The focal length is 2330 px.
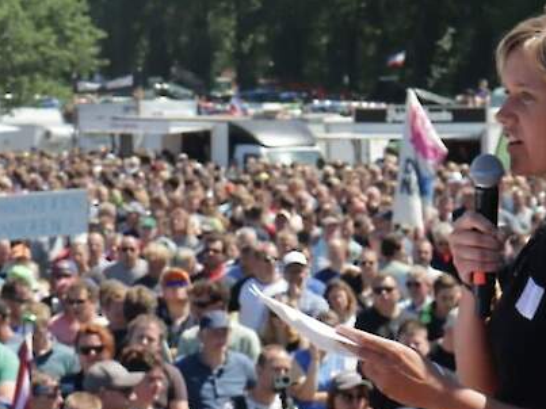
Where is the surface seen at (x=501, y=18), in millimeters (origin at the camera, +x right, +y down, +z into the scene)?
(7328, -5960, 74948)

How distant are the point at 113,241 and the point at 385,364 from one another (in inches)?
639

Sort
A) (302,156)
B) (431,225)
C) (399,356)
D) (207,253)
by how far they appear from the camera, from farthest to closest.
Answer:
(302,156) → (431,225) → (207,253) → (399,356)

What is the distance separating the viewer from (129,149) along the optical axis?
50.0m

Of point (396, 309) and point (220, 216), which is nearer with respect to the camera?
point (396, 309)

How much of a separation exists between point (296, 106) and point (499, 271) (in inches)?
2460

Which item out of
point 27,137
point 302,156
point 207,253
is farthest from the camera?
point 27,137

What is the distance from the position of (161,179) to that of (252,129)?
1586cm

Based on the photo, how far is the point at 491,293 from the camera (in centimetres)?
317

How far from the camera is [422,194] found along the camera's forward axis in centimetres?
1918

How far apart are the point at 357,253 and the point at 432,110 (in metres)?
30.6

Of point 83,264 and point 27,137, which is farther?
point 27,137

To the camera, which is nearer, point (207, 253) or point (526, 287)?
point (526, 287)

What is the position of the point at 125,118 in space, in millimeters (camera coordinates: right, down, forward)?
(-3114, -1813, 49210)

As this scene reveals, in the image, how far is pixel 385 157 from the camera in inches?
1475

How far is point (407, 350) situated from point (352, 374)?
7095mm

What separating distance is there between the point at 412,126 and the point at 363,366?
621 inches

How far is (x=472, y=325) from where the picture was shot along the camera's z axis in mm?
3169

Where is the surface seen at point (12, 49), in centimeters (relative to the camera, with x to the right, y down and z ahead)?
(-870, -519, 7804)

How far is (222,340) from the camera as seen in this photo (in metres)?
12.0

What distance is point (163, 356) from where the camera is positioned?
11.7m

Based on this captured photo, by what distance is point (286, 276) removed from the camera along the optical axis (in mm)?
14667

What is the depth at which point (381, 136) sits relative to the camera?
49049 millimetres
